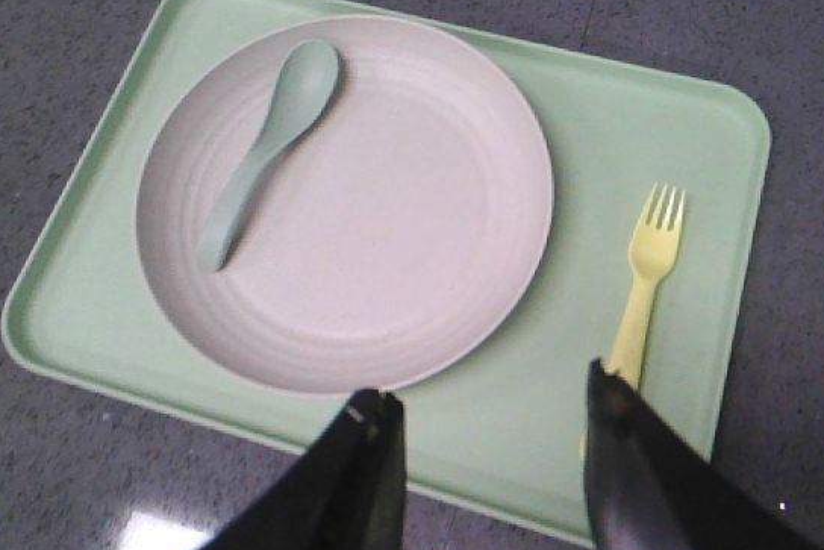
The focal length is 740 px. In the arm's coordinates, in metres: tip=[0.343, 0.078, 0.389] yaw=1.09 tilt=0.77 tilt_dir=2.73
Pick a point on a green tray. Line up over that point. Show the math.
Green tray: pixel (497, 421)
Spot straight below the gripper: (532, 521)
Offset right in the image: about -0.016 m
Offset up in the image: about 0.047 m
Image right, in the arm's axes = (cos(yaw), sin(yaw)) = (cos(1.09), sin(1.09)) = (0.462, 0.887)
Image up, in the arm's axes = (-sin(yaw), cos(yaw)) = (-0.887, 0.462)
Move = offset right * image right + offset up * image up = -0.016 * (0.462, 0.887) + 0.047 * (-0.887, 0.462) = (-0.049, 0.008) m
New position = tip + move = (0.343, 0.078) + (-0.049, 0.008) = (0.294, 0.086) m
Length of the move = sqrt((-0.049)^2 + 0.008^2) = 0.050 m
Lined up to begin with (within 0.02 m)? 0.050 >= 0.02, so no
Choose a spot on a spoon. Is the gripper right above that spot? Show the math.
Spoon: pixel (308, 76)
Spot straight below the gripper: (532, 521)
Offset right in the image: about -0.119 m
Offset up in the image: about 0.244 m
Image right, in the arm's axes = (cos(yaw), sin(yaw)) = (cos(1.09), sin(1.09)) = (0.462, 0.887)
Image up, in the arm's axes = (-sin(yaw), cos(yaw)) = (-0.887, 0.462)
Move = offset right * image right + offset up * image up = -0.119 * (0.462, 0.887) + 0.244 * (-0.887, 0.462) = (-0.271, 0.007) m
New position = tip + move = (0.343, 0.078) + (-0.271, 0.007) = (0.072, 0.085) m
Length of the move = sqrt((-0.271)^2 + 0.007^2) = 0.271 m
Lined up (within 0.02 m)? 0.271 >= 0.02, so no
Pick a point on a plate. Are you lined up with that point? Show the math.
Plate: pixel (393, 243)
Spot straight below the gripper: (532, 521)
Offset right in the image: about -0.071 m
Offset up in the image: about 0.145 m
Image right, in the arm's axes = (cos(yaw), sin(yaw)) = (cos(1.09), sin(1.09)) = (0.462, 0.887)
Image up, in the arm's axes = (-sin(yaw), cos(yaw)) = (-0.887, 0.462)
Move = offset right * image right + offset up * image up = -0.071 * (0.462, 0.887) + 0.145 * (-0.887, 0.462) = (-0.161, 0.004) m
New position = tip + move = (0.343, 0.078) + (-0.161, 0.004) = (0.182, 0.082) m
Length of the move = sqrt((-0.161)^2 + 0.004^2) = 0.161 m
Lined up (within 0.02 m)? 0.161 >= 0.02, so no
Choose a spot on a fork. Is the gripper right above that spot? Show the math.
Fork: pixel (655, 243)
Spot straight below the gripper: (532, 521)
Offset right in the image: about 0.074 m
Offset up in the image: about 0.140 m
Image right, in the arm's axes = (cos(yaw), sin(yaw)) = (cos(1.09), sin(1.09)) = (0.462, 0.887)
Image up, in the arm's axes = (-sin(yaw), cos(yaw)) = (-0.887, 0.462)
Move = offset right * image right + offset up * image up = 0.074 * (0.462, 0.887) + 0.140 * (-0.887, 0.462) = (-0.090, 0.130) m
New position = tip + move = (0.343, 0.078) + (-0.090, 0.130) = (0.253, 0.208) m
Length of the move = sqrt((-0.090)^2 + 0.130^2) = 0.158 m
Lined up (within 0.02 m)? 0.158 >= 0.02, so no
